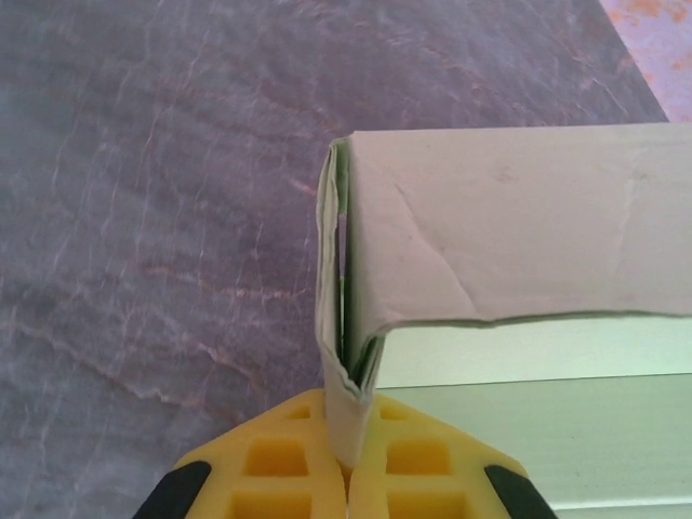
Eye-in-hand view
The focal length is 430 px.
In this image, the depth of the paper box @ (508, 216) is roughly 76 millimetres.
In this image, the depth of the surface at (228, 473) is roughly 61 millimetres.
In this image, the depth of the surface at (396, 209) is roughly 76 millimetres.
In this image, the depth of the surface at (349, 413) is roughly 65 millimetres.
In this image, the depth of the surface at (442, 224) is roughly 74 millimetres.
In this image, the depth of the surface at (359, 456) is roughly 65 millimetres.
